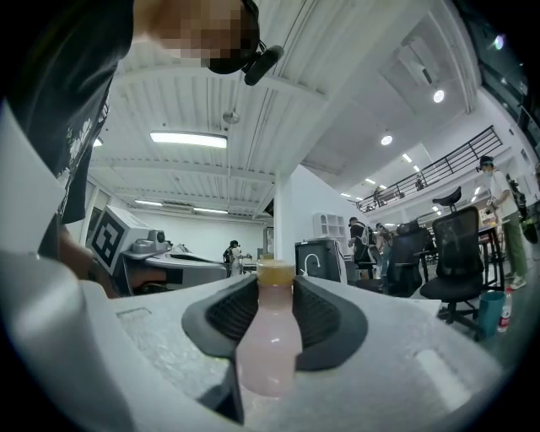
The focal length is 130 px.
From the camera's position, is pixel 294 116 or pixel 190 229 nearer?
pixel 294 116

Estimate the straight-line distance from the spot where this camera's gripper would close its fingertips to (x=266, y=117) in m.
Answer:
1.969

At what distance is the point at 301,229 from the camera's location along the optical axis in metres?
3.062

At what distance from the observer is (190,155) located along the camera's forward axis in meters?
2.118

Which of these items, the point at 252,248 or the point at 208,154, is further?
the point at 252,248

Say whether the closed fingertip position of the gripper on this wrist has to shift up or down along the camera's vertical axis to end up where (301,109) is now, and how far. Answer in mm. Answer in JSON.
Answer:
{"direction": "up", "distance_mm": 1425}

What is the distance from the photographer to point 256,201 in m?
4.237

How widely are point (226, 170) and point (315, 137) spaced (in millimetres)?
1853

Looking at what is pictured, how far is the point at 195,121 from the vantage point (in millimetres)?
1457

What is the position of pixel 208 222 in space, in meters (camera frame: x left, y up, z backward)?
(2.593, -0.350, -4.847)

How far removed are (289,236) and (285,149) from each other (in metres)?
1.487

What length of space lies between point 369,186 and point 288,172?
8.035 metres

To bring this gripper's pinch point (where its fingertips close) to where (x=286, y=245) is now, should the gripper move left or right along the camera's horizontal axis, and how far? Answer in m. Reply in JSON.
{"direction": "right", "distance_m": 0.227}

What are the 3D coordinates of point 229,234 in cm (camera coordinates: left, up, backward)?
(174.2, -83.2, -499.8)

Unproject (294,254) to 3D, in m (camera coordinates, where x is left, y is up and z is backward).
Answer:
(-0.346, -0.664, -2.008)

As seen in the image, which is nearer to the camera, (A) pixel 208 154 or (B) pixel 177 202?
(A) pixel 208 154

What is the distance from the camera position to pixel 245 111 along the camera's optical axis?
1.416 m

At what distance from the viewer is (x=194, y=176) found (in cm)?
282.7

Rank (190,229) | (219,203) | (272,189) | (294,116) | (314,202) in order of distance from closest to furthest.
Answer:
(294,116) < (272,189) < (314,202) < (219,203) < (190,229)

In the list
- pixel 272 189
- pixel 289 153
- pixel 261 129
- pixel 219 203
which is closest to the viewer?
pixel 261 129

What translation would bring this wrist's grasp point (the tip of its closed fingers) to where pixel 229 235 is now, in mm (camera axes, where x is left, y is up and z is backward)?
(1732, -846, -4877)

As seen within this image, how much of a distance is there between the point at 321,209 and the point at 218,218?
3.817 meters

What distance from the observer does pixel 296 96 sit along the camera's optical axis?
1.209m

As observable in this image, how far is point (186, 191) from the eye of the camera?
3471 millimetres

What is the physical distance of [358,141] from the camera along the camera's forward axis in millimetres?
4558

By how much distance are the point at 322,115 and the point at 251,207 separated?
3.424 meters

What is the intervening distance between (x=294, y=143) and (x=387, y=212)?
551.1 cm
